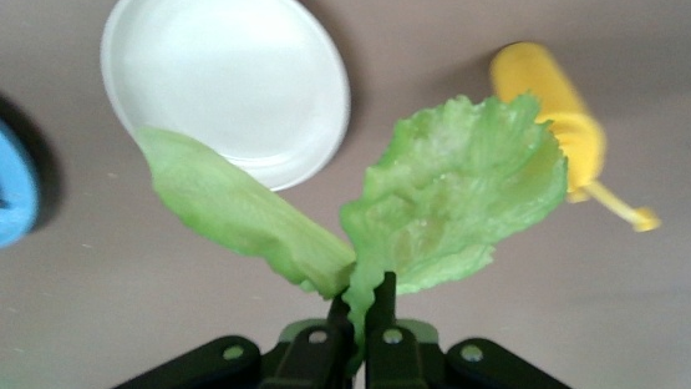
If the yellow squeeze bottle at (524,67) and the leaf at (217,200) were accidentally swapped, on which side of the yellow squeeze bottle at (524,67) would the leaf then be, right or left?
Right
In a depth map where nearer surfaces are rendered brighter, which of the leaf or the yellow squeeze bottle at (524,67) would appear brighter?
The leaf
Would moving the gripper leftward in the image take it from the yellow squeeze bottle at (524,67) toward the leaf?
Yes
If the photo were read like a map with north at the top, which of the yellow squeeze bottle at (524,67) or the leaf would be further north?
The yellow squeeze bottle
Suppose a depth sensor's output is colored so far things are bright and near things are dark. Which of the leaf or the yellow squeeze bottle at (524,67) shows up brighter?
The yellow squeeze bottle
